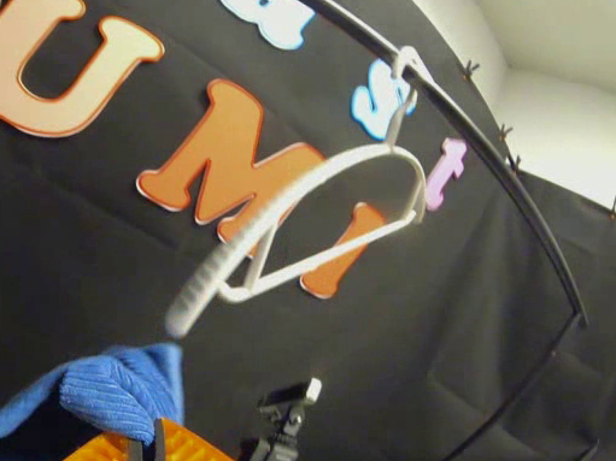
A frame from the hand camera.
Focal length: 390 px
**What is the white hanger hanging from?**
It is hanging from a black curved rod.

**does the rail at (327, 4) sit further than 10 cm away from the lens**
Yes

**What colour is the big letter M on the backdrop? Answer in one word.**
Orange

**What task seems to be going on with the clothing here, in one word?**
Hanging

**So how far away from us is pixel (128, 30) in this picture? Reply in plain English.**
It's 55.7 cm away.

